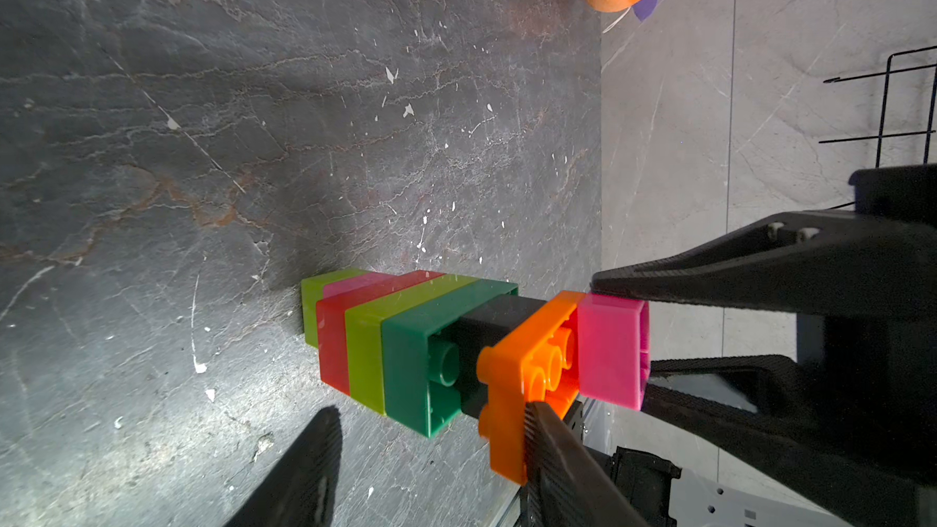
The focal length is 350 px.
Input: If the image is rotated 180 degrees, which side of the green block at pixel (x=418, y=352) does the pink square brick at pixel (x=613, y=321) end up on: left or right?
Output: left
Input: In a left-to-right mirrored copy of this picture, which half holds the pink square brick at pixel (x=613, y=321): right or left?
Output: left
